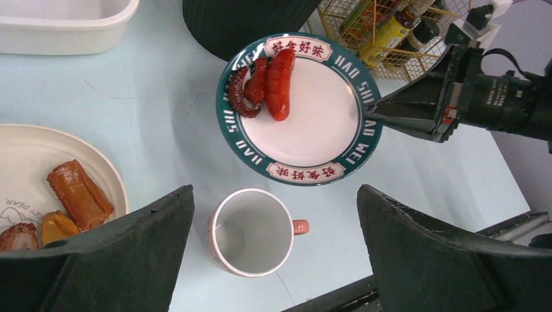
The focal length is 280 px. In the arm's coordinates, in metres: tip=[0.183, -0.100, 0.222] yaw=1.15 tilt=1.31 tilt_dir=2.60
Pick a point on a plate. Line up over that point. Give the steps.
Plate: at (307, 149)
Going straight down, the gripper lands at: (203, 240)
Error right in the image ≈ 0.093 m
Error up in the image ≈ 0.094 m
Image right, in the arm's axes = (cos(yaw), sin(yaw)) = (cos(1.15), sin(1.15)) = (0.408, 0.913)
Image up, in the arm's axes = (-sin(yaw), cos(yaw)) = (-0.913, 0.408)
Move = error right × image right + error up × image up = 0.093 × (0.408, 0.913) + 0.094 × (-0.913, 0.408) = (-0.048, 0.123) m
Target = tip + move = (0.183, -0.100) + (-0.048, 0.123) = (0.135, 0.023) m
Length of the move = √((-0.048)² + 0.123²) = 0.132 m
Lined up to begin with (within 0.02 m)? 0.132 ≥ 0.02, so no
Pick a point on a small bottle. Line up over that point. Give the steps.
Small bottle: at (397, 26)
Going straight down, the gripper lands at: (203, 240)
Error right in the image ≈ 0.248 m
Error up in the image ≈ 0.323 m
Image right, in the arm's axes = (cos(yaw), sin(yaw)) = (cos(1.15), sin(1.15)) = (0.408, 0.913)
Image up, in the arm's axes = (-sin(yaw), cos(yaw)) = (-0.913, 0.408)
Move = error right × image right + error up × image up = 0.248 × (0.408, 0.913) + 0.323 × (-0.913, 0.408) = (-0.194, 0.358) m
Target = tip + move = (0.183, -0.100) + (-0.194, 0.358) = (-0.011, 0.258) m
Length of the move = √((-0.194)² + 0.358²) = 0.407 m
Lined up to begin with (within 0.02 m)? 0.407 ≥ 0.02, so no
